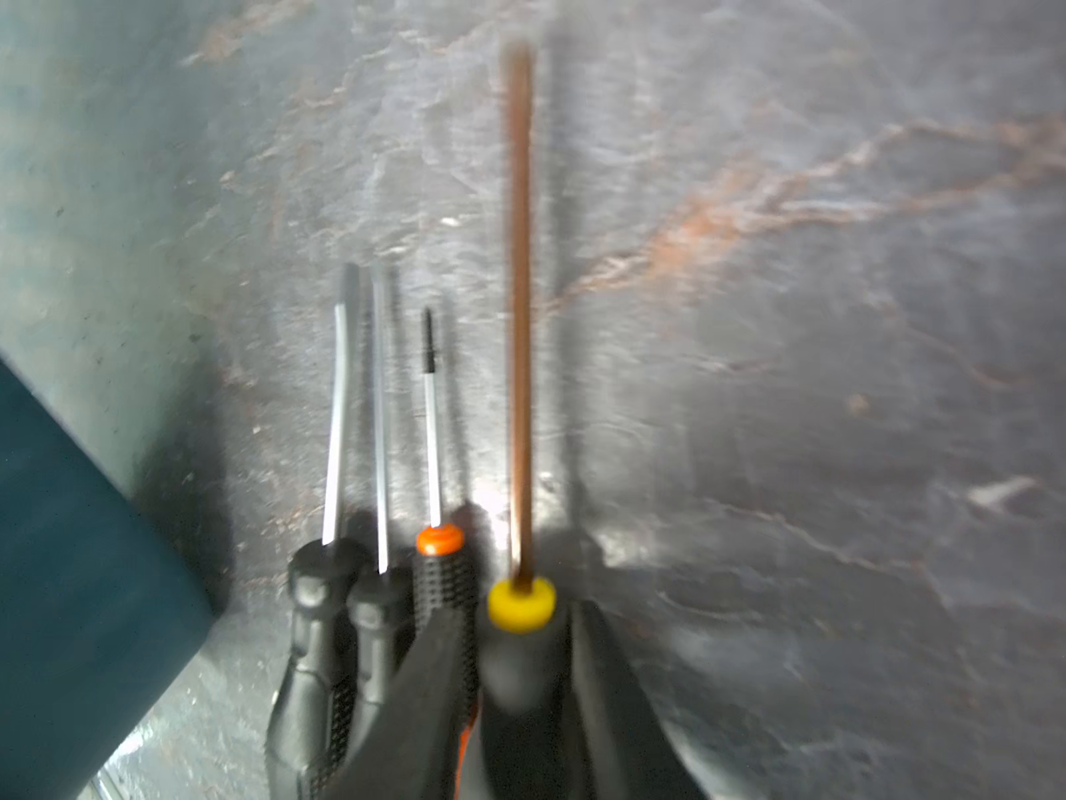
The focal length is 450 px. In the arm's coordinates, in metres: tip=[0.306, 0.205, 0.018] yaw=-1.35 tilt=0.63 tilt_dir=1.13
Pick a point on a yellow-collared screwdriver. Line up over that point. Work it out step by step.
Yellow-collared screwdriver: pixel (520, 603)
Going straight down, the gripper lands at: (515, 644)
Error right in the image ≈ 0.006 m
Error up in the image ≈ 0.014 m
Image right, in the arm's axes = (cos(yaw), sin(yaw)) = (cos(-1.35), sin(-1.35)) = (0.219, -0.976)
Image up, in the arm's axes = (-sin(yaw), cos(yaw)) = (0.976, 0.219)
Move = error right × image right + error up × image up = 0.006 × (0.219, -0.976) + 0.014 × (0.976, 0.219) = (0.015, -0.003) m
New position = tip + move = (0.306, 0.205) + (0.015, -0.003) = (0.321, 0.202) m
Length of the move = √(0.015² + (-0.003)²) = 0.015 m
Lined up before the move (within 0.02 m)? 0.015 < 0.02, so yes
